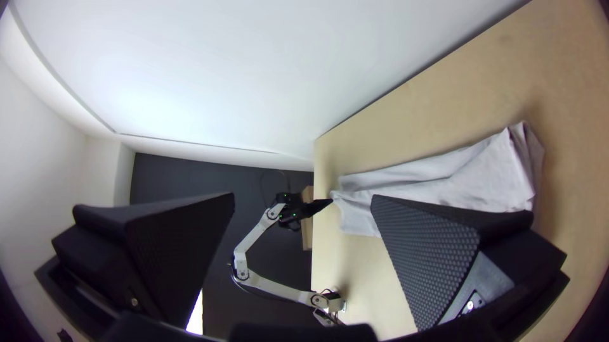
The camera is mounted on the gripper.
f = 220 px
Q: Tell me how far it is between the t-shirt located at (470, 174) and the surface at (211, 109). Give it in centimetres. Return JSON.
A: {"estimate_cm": 80.8}
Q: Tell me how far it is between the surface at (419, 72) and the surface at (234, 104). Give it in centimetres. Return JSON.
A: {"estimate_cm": 59.5}
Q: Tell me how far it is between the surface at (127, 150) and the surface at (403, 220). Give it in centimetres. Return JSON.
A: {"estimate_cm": 193.0}
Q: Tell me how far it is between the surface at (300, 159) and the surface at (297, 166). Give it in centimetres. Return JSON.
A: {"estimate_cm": 30.0}
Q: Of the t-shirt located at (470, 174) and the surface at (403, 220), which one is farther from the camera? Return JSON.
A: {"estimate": "t-shirt located at (470, 174)"}
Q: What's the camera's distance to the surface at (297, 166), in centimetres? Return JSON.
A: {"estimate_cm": 182.7}
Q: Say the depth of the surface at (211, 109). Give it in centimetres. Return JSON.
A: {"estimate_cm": 75.7}
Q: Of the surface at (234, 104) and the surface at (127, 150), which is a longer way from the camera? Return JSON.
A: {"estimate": "surface at (127, 150)"}
